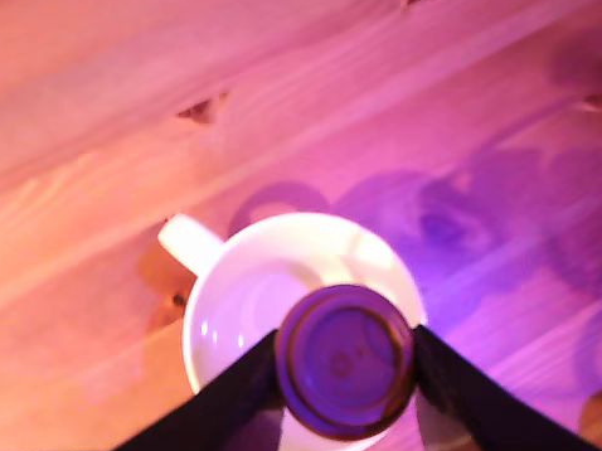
**Question:** Tell me the distance from the viewpoint to the brown capsule located at (345,362). Tell me briefly.
**Answer:** Around 11.0 cm.

**Question:** Out of the spot at pixel (338,20) and the cup located at (247,289), which one is the farther away? Answer in a sentence.
**Answer:** The spot at pixel (338,20), it's more distant.

**Question:** How far apart, point to point, are the cup located at (247,289) and the brown capsule located at (345,362)? Tell me briefly.
**Answer:** Around 11.9 cm, point to point.

**Question:** Is the spot at pixel (165,426) nearer than 20 cm to the camera or not?
**Answer:** Yes

**Question:** what is distance of the spot at pixel (219,74) to the camera
Tell me briefly.
**Answer:** Roughly 29.6 cm from the viewpoint.

